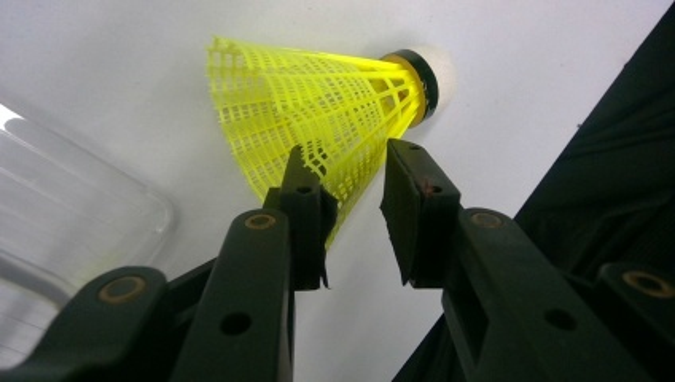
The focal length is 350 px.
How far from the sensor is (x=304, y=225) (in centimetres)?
8.6

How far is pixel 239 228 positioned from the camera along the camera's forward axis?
0.252ft

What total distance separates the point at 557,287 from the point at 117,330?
0.237 feet

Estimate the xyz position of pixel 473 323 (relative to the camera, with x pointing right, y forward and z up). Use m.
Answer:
(0.030, 0.075, -0.029)

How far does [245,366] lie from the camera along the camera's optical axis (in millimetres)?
46

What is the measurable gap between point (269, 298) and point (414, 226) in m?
0.04

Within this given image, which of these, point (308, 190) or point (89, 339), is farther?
point (308, 190)

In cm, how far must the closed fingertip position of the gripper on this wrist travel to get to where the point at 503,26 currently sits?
16.2

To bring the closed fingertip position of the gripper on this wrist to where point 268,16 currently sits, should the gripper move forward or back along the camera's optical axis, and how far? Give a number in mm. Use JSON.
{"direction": "forward", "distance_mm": 53}

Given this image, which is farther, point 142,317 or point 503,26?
point 503,26

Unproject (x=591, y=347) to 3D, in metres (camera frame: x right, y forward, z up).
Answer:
(0.036, 0.049, -0.022)

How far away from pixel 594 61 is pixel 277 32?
0.21 m

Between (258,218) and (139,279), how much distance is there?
28mm

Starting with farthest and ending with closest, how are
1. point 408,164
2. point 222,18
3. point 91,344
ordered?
point 222,18
point 408,164
point 91,344

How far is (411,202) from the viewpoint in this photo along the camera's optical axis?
89mm

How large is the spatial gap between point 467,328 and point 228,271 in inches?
2.03

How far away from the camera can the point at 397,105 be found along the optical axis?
147mm

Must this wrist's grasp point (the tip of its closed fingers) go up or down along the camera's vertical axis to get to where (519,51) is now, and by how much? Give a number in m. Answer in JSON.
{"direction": "up", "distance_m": 0.080}

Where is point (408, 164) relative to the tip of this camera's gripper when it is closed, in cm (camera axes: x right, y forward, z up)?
(1.5, -1.0, 0.3)

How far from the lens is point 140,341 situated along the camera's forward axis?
0.05 meters

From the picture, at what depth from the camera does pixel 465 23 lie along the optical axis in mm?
193

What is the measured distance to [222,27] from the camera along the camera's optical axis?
0.512 ft

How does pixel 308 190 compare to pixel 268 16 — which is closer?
pixel 308 190

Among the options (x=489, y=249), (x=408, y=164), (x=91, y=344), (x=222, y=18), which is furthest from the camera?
(x=222, y=18)

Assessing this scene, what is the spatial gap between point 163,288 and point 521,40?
23.2 cm

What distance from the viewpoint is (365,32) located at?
177 mm

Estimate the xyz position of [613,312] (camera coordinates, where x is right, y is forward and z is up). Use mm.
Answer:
(50, 62, -22)
